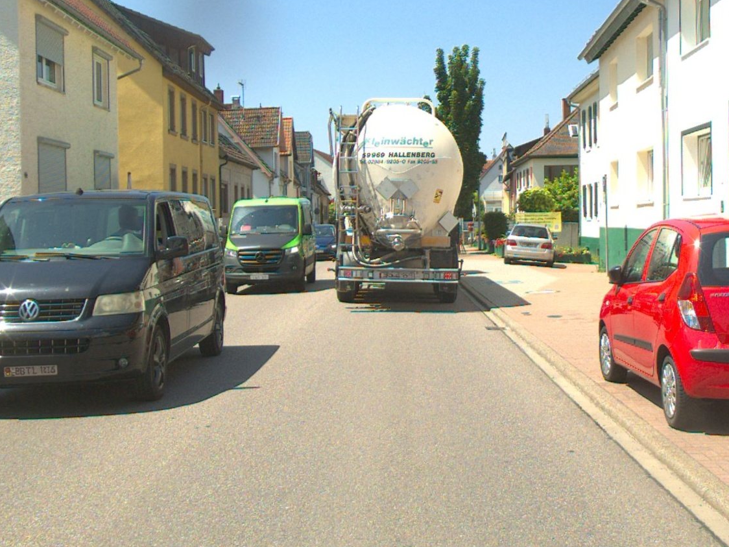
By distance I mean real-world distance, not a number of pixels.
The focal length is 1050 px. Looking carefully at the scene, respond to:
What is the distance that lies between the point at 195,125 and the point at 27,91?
2005 cm

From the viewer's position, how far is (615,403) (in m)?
8.98

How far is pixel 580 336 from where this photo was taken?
14.3m

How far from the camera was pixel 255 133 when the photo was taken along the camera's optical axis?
7065cm

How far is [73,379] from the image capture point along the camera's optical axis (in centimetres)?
928

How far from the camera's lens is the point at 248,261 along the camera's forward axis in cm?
2602

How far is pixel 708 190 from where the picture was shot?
68.4 ft

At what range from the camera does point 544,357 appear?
1278 centimetres

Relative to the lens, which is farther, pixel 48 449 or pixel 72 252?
pixel 72 252

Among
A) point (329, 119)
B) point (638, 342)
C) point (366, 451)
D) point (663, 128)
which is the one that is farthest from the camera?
point (663, 128)

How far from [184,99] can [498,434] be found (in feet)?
116

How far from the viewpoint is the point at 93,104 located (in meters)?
29.1

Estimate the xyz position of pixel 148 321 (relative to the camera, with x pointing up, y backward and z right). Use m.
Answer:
(-0.41, -9.57, -1.95)

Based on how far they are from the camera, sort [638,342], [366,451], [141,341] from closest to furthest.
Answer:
[366,451], [638,342], [141,341]

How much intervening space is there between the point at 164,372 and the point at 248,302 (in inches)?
516

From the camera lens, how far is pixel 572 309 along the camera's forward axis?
18654 millimetres

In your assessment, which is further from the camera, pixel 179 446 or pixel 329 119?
pixel 329 119

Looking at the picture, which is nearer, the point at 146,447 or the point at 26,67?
the point at 146,447

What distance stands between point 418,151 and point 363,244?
199 centimetres

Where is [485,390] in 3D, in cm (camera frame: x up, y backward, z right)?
(-108, -1016, 118)

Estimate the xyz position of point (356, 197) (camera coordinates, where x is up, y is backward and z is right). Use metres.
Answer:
(1.32, -19.16, -0.15)

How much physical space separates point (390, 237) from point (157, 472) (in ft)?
41.5

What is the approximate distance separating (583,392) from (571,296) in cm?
1210
